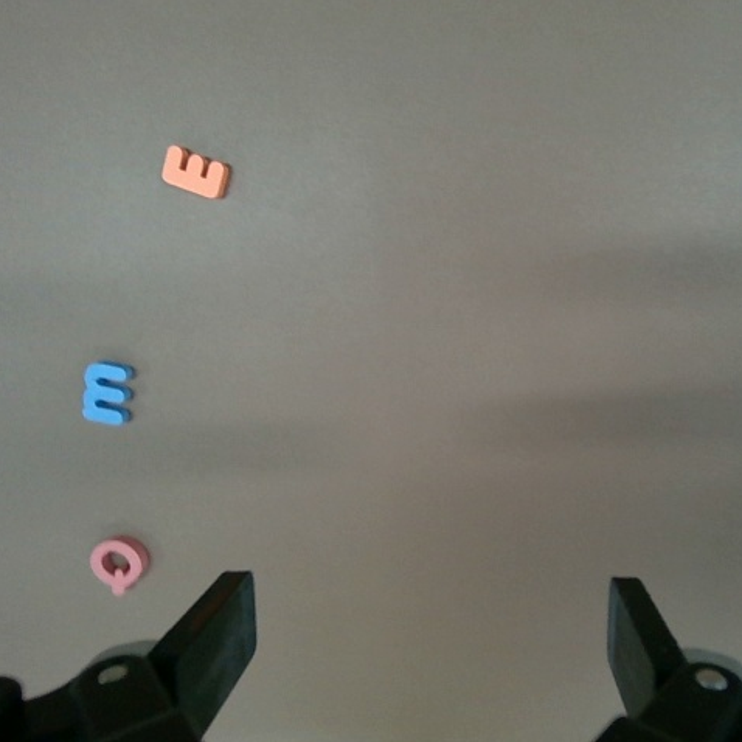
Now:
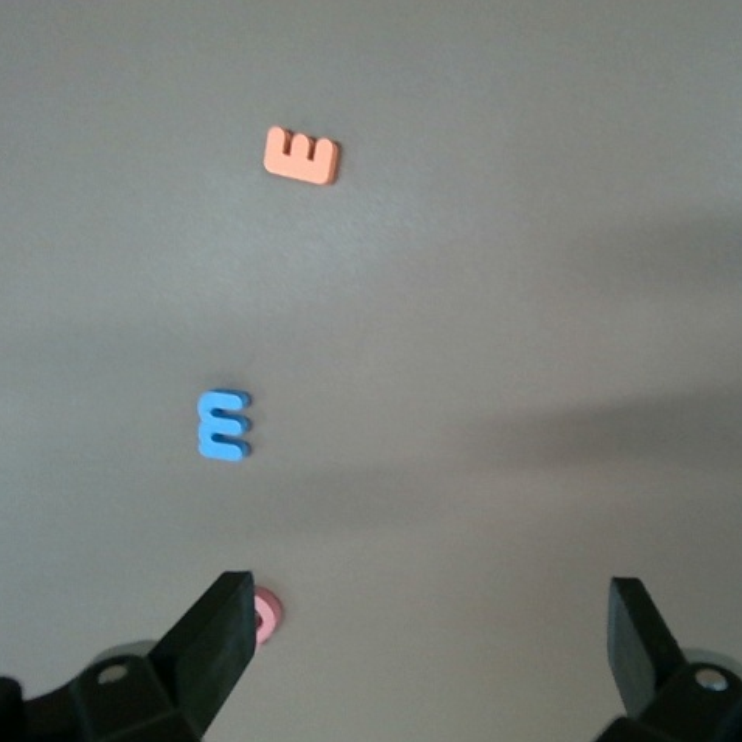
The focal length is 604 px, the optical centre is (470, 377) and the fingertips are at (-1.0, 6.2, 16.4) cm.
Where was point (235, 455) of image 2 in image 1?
[116, 420]
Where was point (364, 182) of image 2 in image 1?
[249, 200]
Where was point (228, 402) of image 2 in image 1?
[114, 374]
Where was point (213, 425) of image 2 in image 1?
[98, 392]
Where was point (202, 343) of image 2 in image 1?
[93, 320]
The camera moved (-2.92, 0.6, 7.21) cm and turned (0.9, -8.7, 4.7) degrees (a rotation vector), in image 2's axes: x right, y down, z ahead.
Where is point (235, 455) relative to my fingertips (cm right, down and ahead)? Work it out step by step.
Same point in image 1: (116, 420)
Lens distortion: small
Corrected for the turn = (116, 420) rotated by (-0.9, 8.7, -4.7) degrees = (234, 449)
Disparity in y = 449 - 455 = -6 px, too small to triangulate
Depth ≈ 31.5 cm
Right of the camera = (x - centre x) · depth / focal length = (235 - 470) · 31.5 / 604 = -12.3 cm
Down from the camera = (y - centre y) · depth / focal length = (455 - 377) · 31.5 / 604 = 4.1 cm
Offset = (right, down, depth) - fingertips = (-12.3, 4.1, 31.5) - (-1.0, 6.2, 16.4) = (-11.3, -2.1, 15.1) cm
Between the fingers? no
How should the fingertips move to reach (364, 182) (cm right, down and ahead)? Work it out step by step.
Same point in image 1: (249, 200)
Lens distortion: small
Corrected for the turn = (249, 200) rotated by (-0.9, 8.7, -4.7) degrees = (336, 232)
Disparity in y = 232 - 182 = 50 px
Pixels from centre = 232 - 377 = -145 px
Depth = (focal length · move down - pixels from centre · move ahead) / disparity = (604 · 0.6 - (-145) · 7.21) / 50 = (362.4 - (-1045.45)) / 50 = 1407.85 / 50 = 28.2 cm
Right of the camera = (x - centre x) · depth / focal length = (364 - 470) · 28.2 / 604 = -4.9 cm
Down from the camera = (y - centre y) · depth / focal length = (182 - 377) · 28.2 / 604 = -9.1 cm
Offset = (right, down, depth) - fingertips = (-4.9, -9.1, 28.2) - (-1.0, 6.2, 16.4) = (-3.9, -15.3, 11.8) cm
Between the fingers? no
